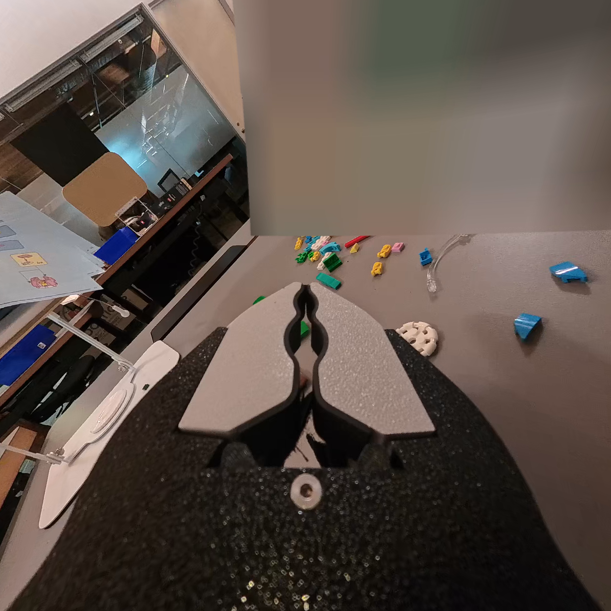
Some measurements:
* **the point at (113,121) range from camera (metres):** 3.12
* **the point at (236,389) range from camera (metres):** 0.07
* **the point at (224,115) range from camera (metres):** 3.58
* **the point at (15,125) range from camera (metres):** 2.71
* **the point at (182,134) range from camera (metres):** 3.51
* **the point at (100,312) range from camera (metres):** 1.64
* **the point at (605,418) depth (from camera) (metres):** 0.10
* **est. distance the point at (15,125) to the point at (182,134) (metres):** 1.61
